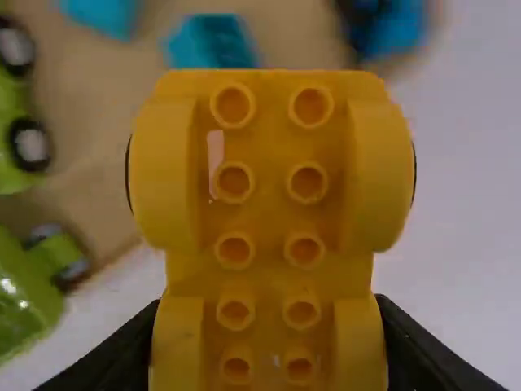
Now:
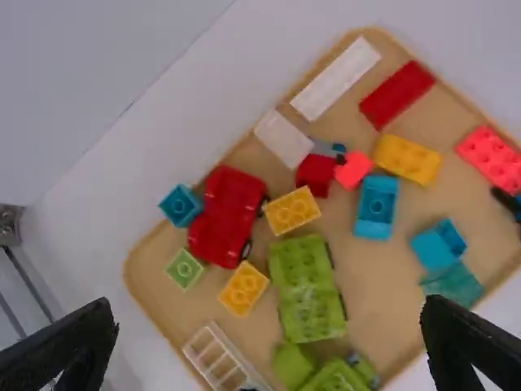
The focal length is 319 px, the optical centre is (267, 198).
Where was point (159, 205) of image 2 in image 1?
out of view
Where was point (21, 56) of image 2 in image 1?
out of view
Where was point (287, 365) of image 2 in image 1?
out of view
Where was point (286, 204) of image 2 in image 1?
out of view
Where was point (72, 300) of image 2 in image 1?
out of view
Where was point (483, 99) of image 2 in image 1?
out of view
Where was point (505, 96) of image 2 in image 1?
out of view
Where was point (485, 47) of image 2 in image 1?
out of view
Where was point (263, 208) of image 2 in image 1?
out of view
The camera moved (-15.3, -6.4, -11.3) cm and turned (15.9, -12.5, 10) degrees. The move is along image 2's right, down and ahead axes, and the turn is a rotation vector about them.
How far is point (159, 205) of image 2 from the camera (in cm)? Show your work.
Match in image 1: out of view, so can't triangulate
Depth: about 32.6 cm
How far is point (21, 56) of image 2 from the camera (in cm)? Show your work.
Match in image 1: out of view, so can't triangulate
Depth: about 26.8 cm
